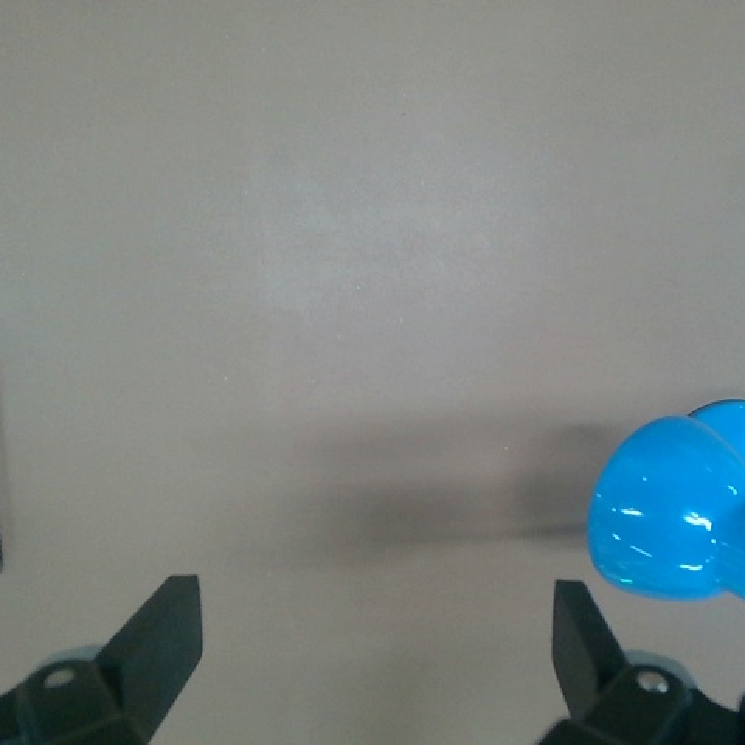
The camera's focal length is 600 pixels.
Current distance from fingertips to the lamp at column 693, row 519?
223 millimeters
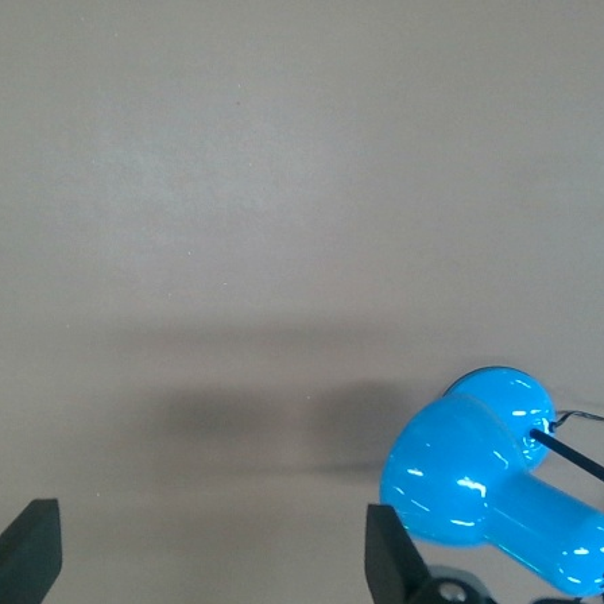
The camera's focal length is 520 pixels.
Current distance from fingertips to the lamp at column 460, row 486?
233 millimeters
